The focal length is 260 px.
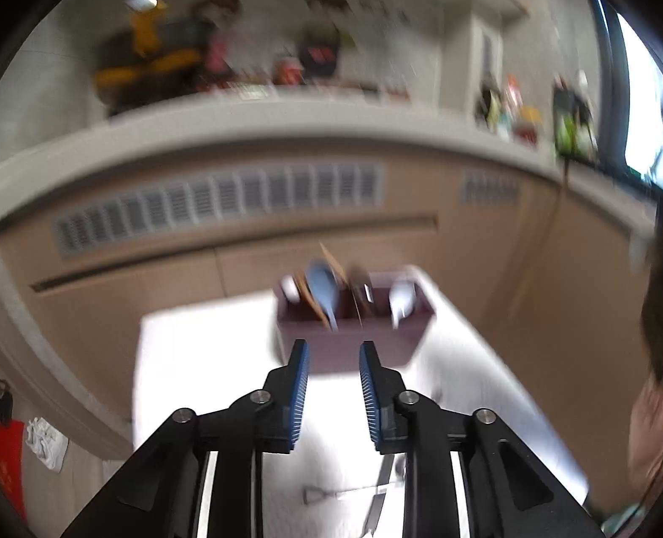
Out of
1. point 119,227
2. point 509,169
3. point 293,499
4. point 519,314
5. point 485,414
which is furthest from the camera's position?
point 519,314

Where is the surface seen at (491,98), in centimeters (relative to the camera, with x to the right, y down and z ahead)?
(59.1, -64.0, 66.7)

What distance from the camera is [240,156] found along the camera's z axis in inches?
12.51

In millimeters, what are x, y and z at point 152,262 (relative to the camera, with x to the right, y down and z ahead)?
(-295, -14, 354)

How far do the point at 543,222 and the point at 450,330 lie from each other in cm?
53.7

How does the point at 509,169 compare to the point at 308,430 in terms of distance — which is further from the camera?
the point at 509,169

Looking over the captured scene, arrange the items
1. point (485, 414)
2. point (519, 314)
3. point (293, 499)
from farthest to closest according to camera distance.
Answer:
point (519, 314) > point (293, 499) > point (485, 414)

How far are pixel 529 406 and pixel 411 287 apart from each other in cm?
27.7

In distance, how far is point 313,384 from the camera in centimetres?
31.4

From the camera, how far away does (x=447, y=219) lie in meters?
0.52

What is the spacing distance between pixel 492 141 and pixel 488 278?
476mm

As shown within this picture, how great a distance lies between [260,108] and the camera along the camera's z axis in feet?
0.89

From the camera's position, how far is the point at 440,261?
1.940ft

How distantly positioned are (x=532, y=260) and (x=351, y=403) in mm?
737

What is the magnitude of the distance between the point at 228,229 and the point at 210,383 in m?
0.23

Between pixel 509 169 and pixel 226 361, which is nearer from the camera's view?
pixel 226 361

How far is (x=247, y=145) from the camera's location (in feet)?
1.02

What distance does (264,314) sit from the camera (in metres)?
0.41

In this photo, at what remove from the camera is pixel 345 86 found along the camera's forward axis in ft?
2.55

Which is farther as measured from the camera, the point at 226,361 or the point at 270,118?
the point at 226,361

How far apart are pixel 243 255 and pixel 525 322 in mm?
883

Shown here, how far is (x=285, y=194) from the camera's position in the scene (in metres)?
0.37

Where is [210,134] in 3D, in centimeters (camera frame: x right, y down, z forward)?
(-14.9, -16.9, 26.5)
